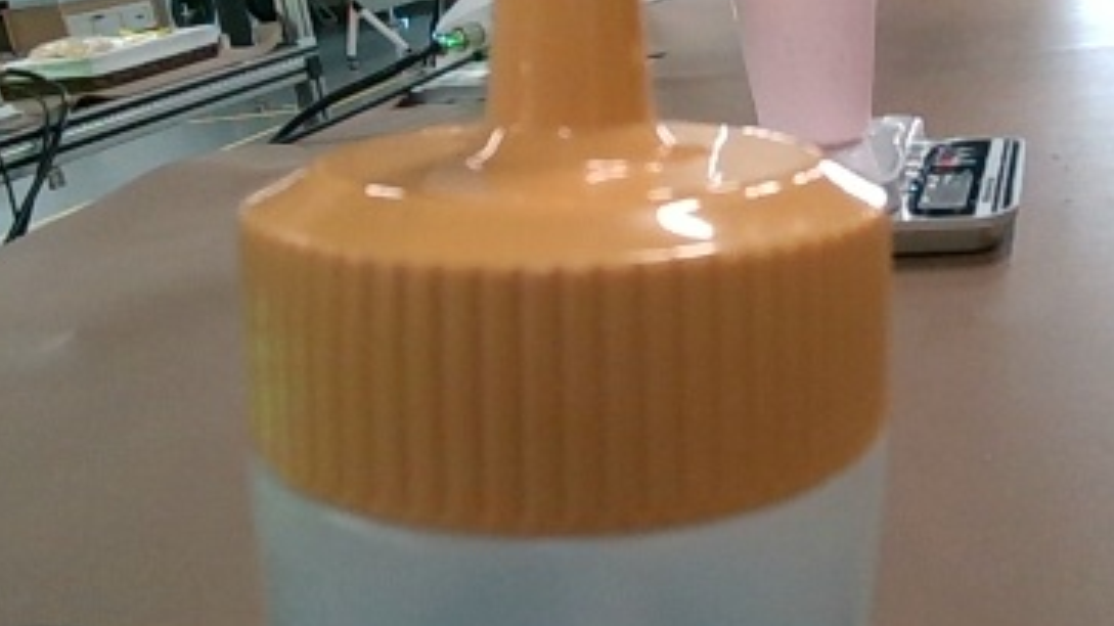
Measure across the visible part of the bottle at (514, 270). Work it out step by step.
Actual size ≈ 4.9 cm
Opposite edges: (243, 270), (888, 270)
Apparent size = 888 - 243 = 645 px
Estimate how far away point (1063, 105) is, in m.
0.80
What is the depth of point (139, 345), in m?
0.57
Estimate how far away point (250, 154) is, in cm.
102.3
